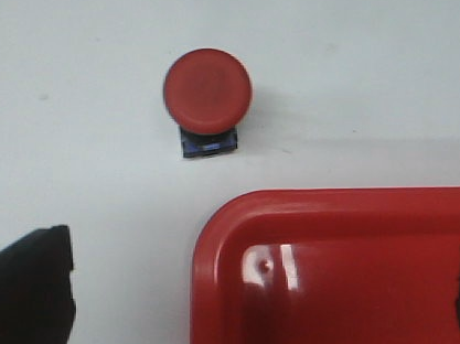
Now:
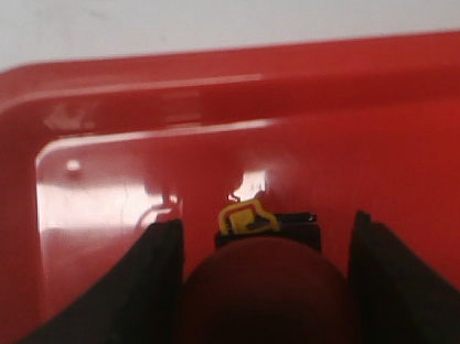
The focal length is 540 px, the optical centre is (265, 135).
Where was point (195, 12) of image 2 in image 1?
[354, 154]
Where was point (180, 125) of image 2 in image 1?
[342, 235]
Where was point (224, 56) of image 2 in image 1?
[388, 193]
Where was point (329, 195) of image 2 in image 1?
[446, 296]
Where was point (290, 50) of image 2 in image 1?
[432, 192]
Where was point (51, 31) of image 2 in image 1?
[256, 161]
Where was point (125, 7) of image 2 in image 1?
[306, 148]
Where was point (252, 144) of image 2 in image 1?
[391, 253]
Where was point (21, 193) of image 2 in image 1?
[236, 277]
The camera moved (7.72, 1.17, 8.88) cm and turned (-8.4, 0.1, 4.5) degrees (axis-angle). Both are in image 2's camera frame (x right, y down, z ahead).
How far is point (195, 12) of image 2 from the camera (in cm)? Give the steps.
Same point in image 1: (354, 154)
Lens distortion: small
Corrected for the turn = (354, 154) rotated by (8.4, -0.1, -4.5) degrees = (352, 68)
Shift in x = 352 - 195 = 157 px
Pixels from centre = 352 - 265 = 87 px
Depth = (focal length * move right - pixels from centre * move ahead) / shift = (540 * 7.72 - 87 * 8.88) / 157 = (4168.8 - 772.56) / 157 = 3396.24 / 157 = 21.6 cm
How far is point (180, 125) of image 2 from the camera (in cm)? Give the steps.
Same point in image 1: (342, 235)
Lens distortion: small
Corrected for the turn = (342, 235) rotated by (8.4, -0.1, -4.5) degrees = (344, 149)
Shift in x = 344 - 180 = 164 px
Pixels from centre = 344 - 265 = 79 px
Depth = (focal length * move right - pixels from centre * move ahead) / shift = (540 * 7.72 - 79 * 8.88) / 164 = (4168.8 - 701.52) / 164 = 3467.28 / 164 = 21.1 cm
